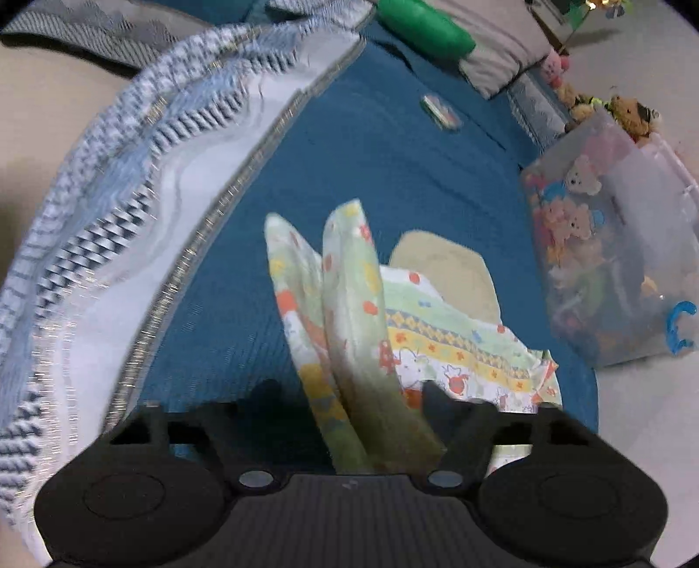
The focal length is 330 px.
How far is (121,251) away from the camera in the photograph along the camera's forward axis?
0.463ft

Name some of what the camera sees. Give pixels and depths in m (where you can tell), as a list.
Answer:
- cream cloth [450, 271]: 0.276 m
- blue bedcover [393, 166]: 0.290 m
- blue-and-white patterned quilt [131, 197]: 0.152 m
- clear toy box [612, 262]

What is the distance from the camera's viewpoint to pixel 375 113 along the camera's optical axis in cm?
30.9

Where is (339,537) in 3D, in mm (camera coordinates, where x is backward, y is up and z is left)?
(-45, -39, 2)

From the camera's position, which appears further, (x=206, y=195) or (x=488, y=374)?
(x=488, y=374)

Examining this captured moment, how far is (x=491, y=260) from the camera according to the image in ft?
1.123

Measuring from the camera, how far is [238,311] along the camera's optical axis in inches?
6.68

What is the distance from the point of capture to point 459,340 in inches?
9.10

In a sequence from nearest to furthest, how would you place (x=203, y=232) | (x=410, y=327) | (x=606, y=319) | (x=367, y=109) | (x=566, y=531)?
(x=566, y=531), (x=203, y=232), (x=410, y=327), (x=367, y=109), (x=606, y=319)

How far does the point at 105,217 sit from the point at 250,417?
0.458 feet

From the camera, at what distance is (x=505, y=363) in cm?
27.0

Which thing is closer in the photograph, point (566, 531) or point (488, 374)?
point (566, 531)

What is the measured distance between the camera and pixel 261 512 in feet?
0.166

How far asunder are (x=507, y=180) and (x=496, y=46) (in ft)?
2.002

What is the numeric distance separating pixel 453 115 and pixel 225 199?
1.360ft

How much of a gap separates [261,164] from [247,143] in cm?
2.3

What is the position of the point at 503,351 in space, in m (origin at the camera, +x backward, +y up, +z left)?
(-0.273, -0.039, -0.138)

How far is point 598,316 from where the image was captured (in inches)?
14.74
